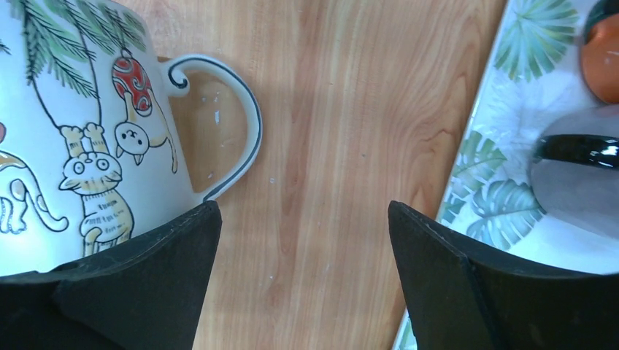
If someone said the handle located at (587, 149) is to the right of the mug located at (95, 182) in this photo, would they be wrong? No.
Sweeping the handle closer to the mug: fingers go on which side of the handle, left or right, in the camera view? Right.
